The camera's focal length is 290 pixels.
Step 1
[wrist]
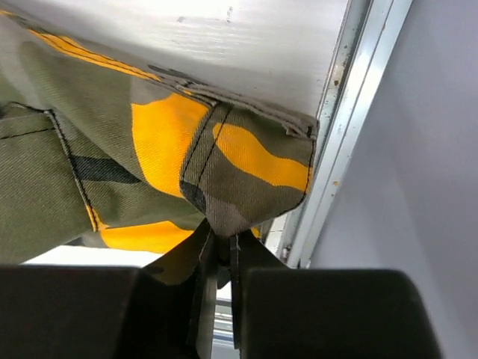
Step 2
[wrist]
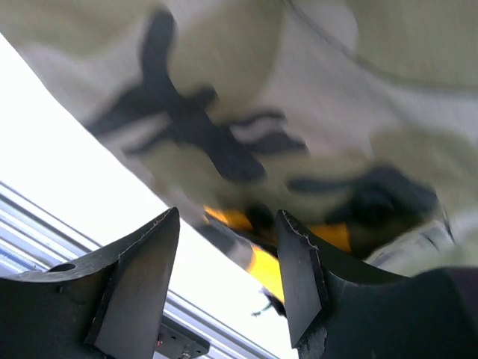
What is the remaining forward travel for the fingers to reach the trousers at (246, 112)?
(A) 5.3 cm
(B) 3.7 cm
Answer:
A
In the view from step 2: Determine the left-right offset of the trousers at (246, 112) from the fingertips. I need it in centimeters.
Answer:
Right 1.0 cm
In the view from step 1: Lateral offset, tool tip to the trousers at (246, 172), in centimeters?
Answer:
Right 1.0 cm
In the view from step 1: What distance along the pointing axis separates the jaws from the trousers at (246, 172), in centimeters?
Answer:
0.5 cm
